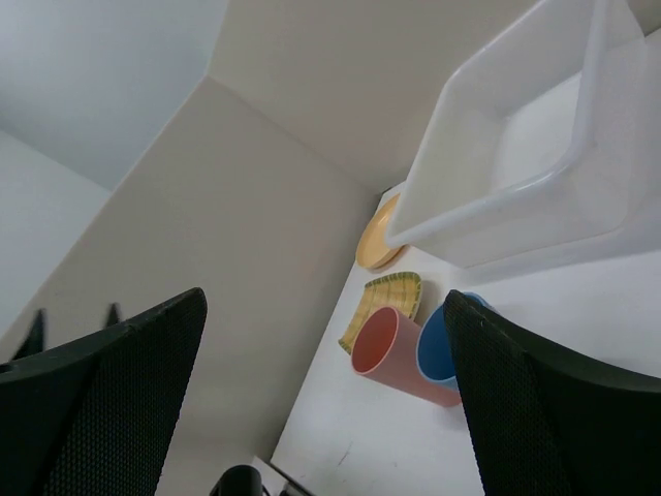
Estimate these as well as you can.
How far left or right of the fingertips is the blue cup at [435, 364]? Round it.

10 centimetres right

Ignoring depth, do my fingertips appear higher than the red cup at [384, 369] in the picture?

yes

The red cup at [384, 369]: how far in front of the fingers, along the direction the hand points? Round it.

10 centimetres

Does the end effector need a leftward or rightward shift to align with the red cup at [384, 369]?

right

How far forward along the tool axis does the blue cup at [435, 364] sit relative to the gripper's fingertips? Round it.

8 centimetres

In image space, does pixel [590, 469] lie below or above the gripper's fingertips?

below

